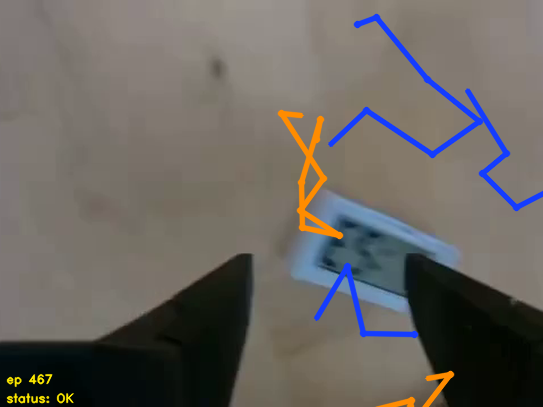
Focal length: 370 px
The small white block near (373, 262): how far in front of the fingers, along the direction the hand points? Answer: about 3.6 cm
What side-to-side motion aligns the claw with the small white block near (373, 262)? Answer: right by 2.3 cm
